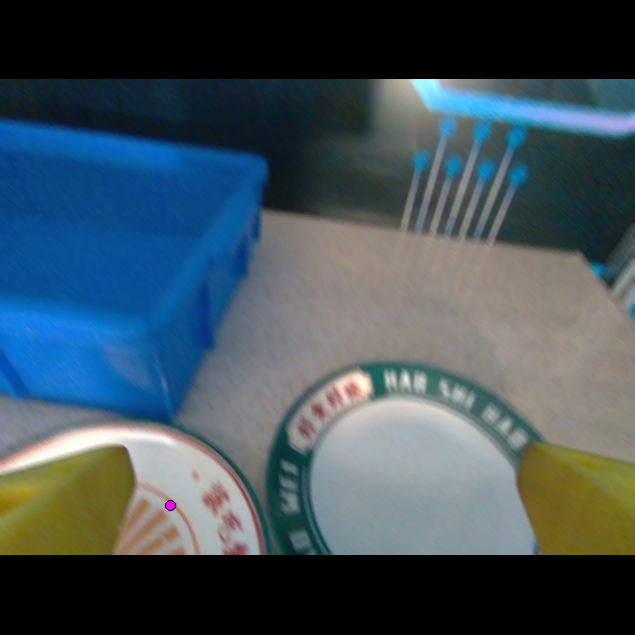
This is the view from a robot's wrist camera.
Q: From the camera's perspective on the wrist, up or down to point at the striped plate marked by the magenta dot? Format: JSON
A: {"estimate": "down"}
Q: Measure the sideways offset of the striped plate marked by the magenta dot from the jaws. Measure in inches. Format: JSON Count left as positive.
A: {"left_in": 3.3}
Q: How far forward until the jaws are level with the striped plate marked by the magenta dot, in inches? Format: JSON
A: {"estimate_in": 3.0}
